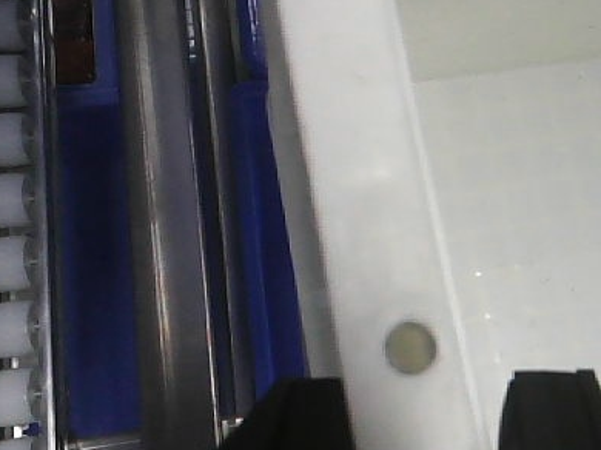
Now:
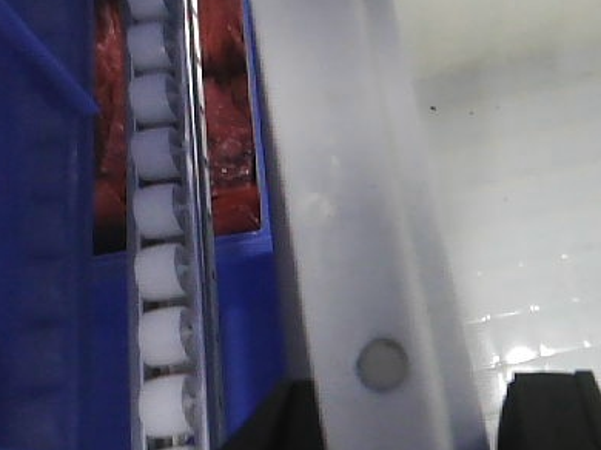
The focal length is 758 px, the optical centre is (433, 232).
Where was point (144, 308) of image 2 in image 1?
out of view
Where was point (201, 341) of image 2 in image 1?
[43, 208]
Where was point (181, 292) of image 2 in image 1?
[24, 158]
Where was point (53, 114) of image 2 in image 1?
out of view
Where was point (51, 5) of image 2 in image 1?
out of view
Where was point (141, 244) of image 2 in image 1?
out of view
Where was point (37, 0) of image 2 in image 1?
out of view
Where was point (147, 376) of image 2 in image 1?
out of view
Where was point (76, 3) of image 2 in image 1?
out of view
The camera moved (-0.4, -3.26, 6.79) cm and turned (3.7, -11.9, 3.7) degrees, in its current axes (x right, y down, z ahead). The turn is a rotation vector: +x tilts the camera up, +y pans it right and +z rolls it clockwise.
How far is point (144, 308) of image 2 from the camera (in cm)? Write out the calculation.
Match in image 1: out of view, so can't triangulate
Estimated depth ≈ 40.9 cm
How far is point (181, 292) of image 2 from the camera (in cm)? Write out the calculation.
Match in image 1: (24, 158)
Lens distortion: small
Corrected for the turn = (24, 158) rotated by (-3.7, 11.9, -3.7) degrees = (208, 231)
Shift in y = 231 - 292 = -61 px
Pixels from centre = 231 - 232 = -1 px
Depth = (focal length * move down - pixels from centre * move ahead) / shift = (758 * (-3.26) - (-1) * 6.79) / (-61) = (-2471.08 - (-6.79)) / (-61) = -2464.29 / (-61) = 40.4 cm
